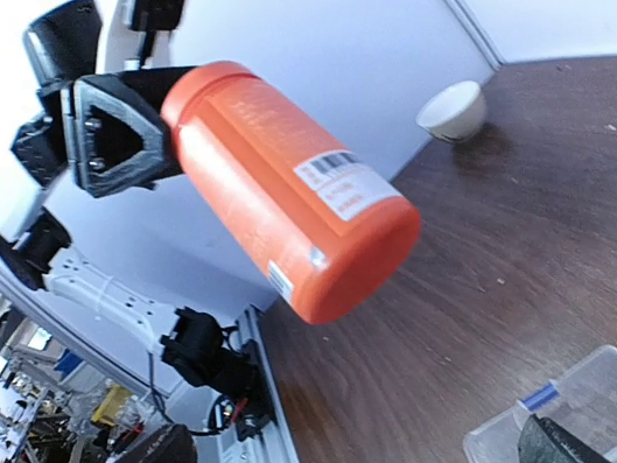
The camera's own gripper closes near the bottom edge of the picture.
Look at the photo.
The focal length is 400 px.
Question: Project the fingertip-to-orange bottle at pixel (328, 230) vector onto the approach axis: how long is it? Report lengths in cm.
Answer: 4.3 cm.

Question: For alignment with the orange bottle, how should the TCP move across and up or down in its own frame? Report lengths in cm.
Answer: 0.8 cm to the left / 4.3 cm up.

